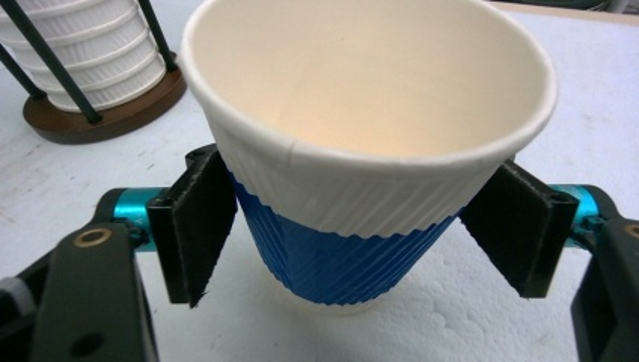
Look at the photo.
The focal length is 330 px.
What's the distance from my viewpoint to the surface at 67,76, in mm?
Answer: Approx. 176 millimeters
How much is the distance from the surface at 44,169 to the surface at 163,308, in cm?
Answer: Approx. 13.0 centimeters
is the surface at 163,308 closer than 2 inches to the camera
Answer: No
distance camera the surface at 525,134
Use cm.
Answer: Approx. 5.4 centimeters
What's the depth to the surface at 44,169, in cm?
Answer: Approx. 19.0 centimeters
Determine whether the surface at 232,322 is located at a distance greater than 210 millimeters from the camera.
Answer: No
